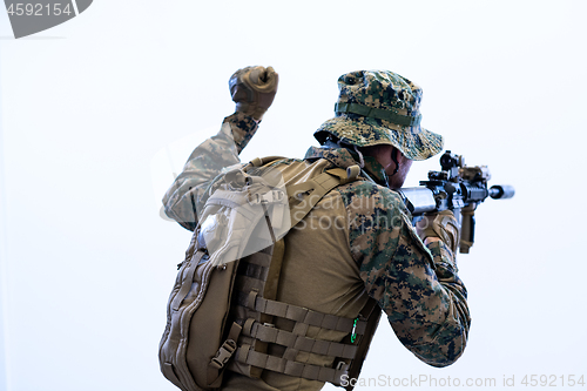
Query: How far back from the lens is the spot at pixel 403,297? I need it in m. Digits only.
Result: 1.36
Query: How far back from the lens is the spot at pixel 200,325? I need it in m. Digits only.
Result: 1.36
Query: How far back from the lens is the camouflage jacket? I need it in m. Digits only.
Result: 1.35
